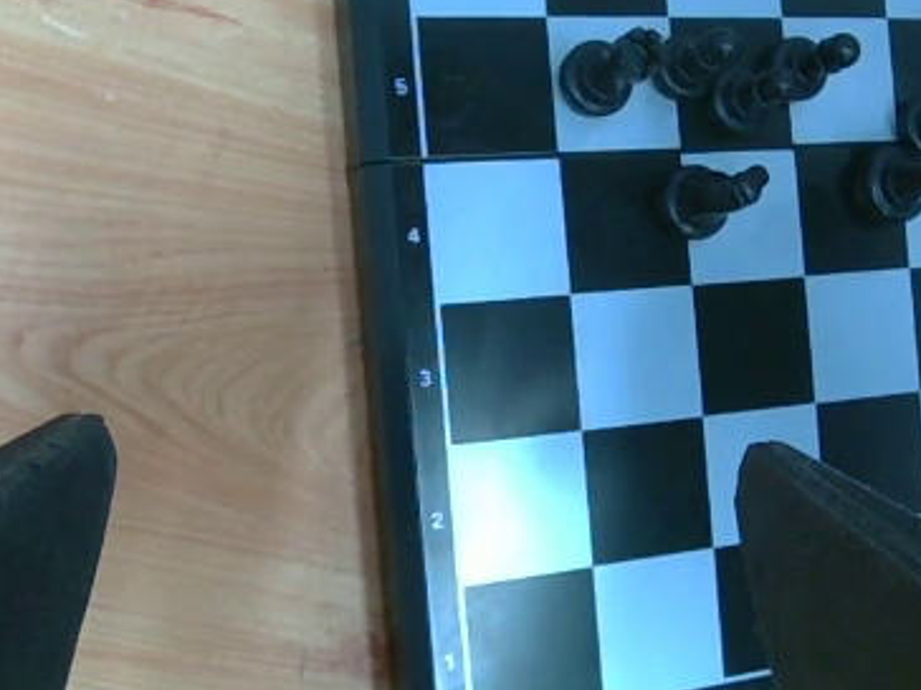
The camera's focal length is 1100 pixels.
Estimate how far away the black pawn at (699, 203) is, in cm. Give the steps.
True size: about 2.1 cm
Edges: (661, 203), (752, 203)
Apparent size = 752 - 661 = 91 px
Distance from the camera = focal length * true size / apparent size = 1100 * 2.1 / 91 = 25.4 cm
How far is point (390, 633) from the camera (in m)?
0.25
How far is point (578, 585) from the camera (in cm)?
25.1
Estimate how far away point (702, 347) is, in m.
0.26
